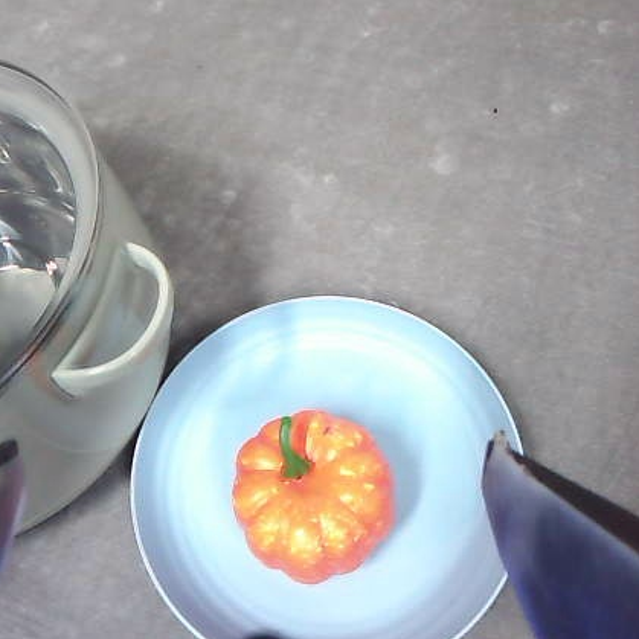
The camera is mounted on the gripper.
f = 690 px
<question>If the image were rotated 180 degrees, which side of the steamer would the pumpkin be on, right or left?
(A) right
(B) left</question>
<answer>B</answer>
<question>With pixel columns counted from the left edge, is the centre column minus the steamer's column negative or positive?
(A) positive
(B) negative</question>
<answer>A</answer>
